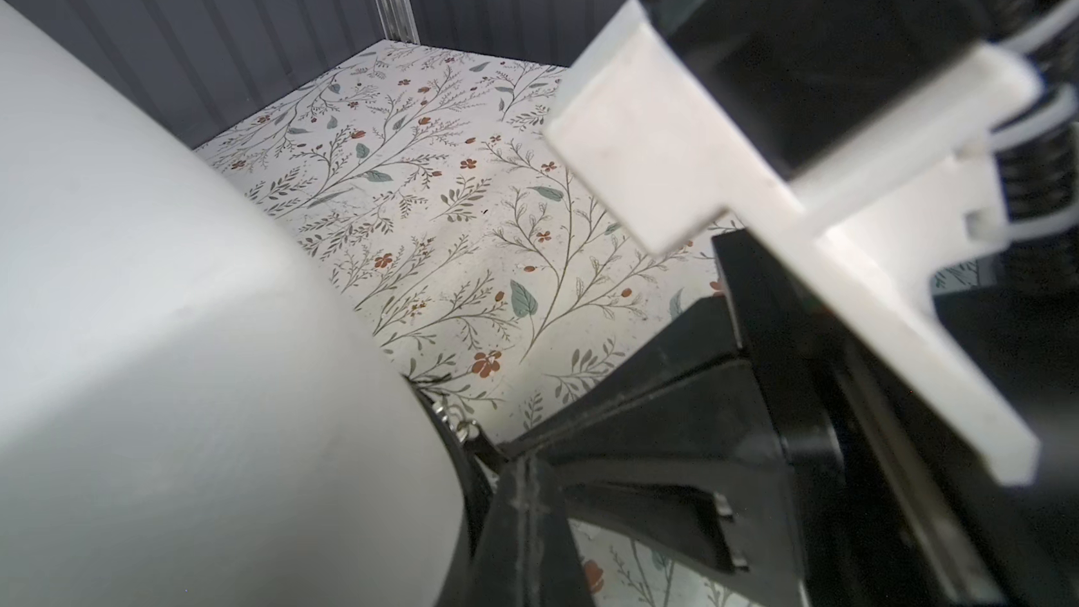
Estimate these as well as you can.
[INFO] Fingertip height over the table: 13 cm
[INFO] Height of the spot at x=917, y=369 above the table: 17 cm
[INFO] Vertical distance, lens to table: 24 cm
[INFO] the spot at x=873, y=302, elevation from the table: 18 cm
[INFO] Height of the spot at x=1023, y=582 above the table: 16 cm
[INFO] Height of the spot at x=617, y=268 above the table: 0 cm
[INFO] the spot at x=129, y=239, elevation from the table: 20 cm
